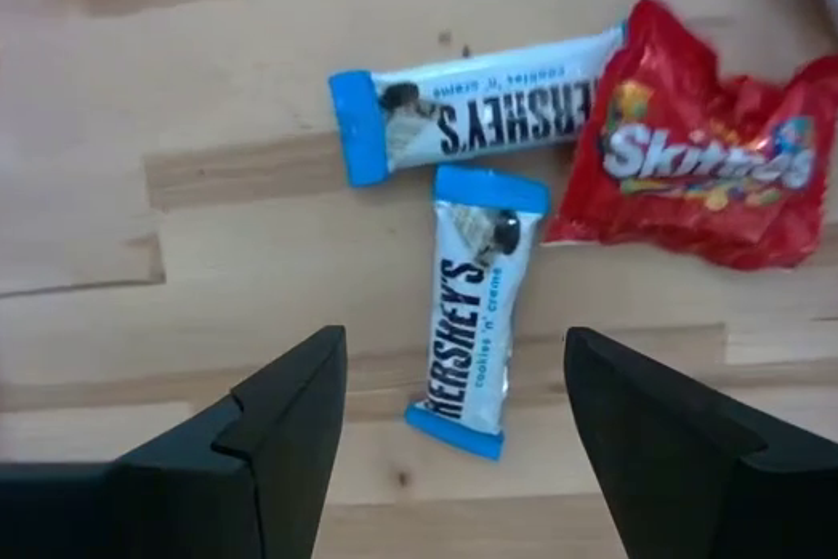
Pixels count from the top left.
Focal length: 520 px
Prompt: How far in front of the end effector tip, along its axis, is the red candy bag near (702, 167) in m? Just the number.
Response: 0.042

Prompt: side-to-side offset of the red candy bag near (702, 167) from fingertips
Answer in m. Just the number. Use signs: + is right.
Response: 0.064

Prompt: Report the red candy bag near (702, 167)'s offset above or below the gripper's aim line in the gripper's own frame. Answer in m. Just the number. Count down as positive.
Response: -0.032

